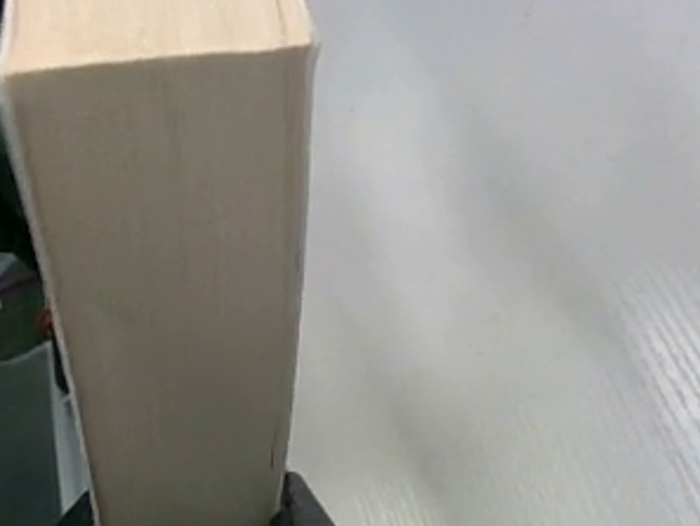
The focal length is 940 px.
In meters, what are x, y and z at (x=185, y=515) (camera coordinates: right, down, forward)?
(-0.021, 0.031, 0.112)

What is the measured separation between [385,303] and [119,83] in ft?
1.365

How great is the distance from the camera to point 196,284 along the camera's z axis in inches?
3.48

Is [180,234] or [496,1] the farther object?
[496,1]

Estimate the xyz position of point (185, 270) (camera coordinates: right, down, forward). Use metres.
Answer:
(-0.016, 0.001, 0.087)

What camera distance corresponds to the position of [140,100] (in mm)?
75

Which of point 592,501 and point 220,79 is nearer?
point 220,79

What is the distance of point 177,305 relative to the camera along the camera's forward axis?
0.293ft

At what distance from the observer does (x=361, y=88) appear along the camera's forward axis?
1.908ft

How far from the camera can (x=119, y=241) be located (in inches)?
3.25

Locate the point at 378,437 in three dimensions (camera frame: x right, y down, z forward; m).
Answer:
(0.013, 0.084, 0.444)

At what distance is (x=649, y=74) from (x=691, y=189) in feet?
0.248

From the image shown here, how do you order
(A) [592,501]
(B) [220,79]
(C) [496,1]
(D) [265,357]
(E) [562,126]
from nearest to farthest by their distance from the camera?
1. (B) [220,79]
2. (D) [265,357]
3. (A) [592,501]
4. (E) [562,126]
5. (C) [496,1]

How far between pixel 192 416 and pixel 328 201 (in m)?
0.447

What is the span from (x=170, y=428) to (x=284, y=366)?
0.048ft

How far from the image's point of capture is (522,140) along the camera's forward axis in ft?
1.657

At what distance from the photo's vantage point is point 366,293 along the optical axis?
49.5 centimetres

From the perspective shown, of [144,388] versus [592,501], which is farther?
[592,501]

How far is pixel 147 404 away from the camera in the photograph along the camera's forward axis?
3.82 inches

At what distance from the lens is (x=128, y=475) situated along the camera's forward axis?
0.104 m

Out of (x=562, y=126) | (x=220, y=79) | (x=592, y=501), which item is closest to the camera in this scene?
(x=220, y=79)

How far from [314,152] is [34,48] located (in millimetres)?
502
